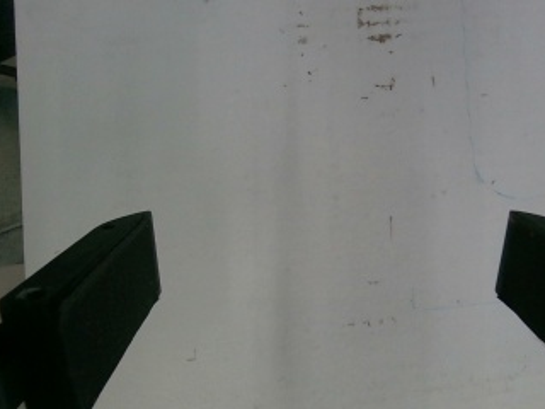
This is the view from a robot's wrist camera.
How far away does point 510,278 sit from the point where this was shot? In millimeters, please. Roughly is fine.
85
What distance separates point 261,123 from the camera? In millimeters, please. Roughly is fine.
248
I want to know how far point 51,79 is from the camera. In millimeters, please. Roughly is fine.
244
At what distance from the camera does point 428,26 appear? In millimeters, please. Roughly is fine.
254
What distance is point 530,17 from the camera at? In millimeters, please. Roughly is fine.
257
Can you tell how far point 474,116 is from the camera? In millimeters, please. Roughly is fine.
254
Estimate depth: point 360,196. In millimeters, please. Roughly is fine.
250
